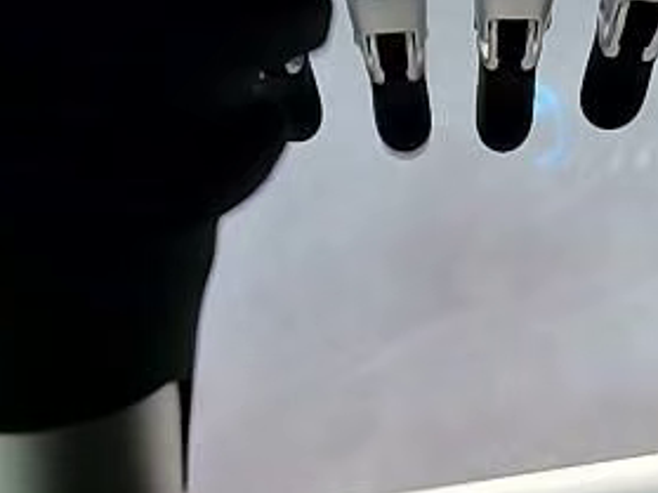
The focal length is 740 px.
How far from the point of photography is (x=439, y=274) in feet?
1.256

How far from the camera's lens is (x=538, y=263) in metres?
0.363

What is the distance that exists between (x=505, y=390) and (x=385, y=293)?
8.2 centimetres

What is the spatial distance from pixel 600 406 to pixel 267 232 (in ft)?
0.661

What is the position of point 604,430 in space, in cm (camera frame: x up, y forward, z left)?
(-9.1, 34.9, -13.8)

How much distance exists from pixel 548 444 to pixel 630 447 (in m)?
0.041

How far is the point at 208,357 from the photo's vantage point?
1.430 feet

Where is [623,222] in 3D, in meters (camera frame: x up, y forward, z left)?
(0.012, 0.347, -0.143)

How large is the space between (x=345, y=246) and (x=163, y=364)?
1.104ft

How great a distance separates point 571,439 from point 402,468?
0.093 m

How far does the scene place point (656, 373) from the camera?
1.116ft

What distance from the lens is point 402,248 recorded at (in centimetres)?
39.1

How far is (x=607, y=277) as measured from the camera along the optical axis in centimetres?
35.0

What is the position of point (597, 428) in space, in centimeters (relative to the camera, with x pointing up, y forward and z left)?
(-9.0, 35.1, -13.4)

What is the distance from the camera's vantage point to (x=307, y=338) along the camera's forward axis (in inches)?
16.21

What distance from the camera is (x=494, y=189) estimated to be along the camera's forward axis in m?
0.372

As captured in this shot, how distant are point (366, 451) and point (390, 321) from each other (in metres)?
0.073

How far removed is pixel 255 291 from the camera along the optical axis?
0.424 metres
